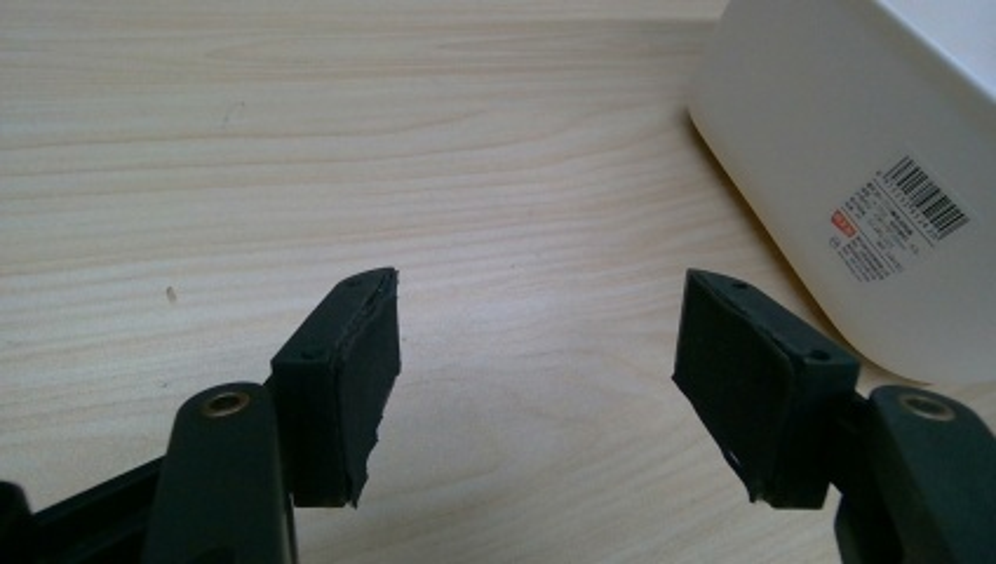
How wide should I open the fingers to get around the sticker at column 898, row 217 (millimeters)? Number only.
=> 34
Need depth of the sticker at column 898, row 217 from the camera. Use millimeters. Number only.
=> 149
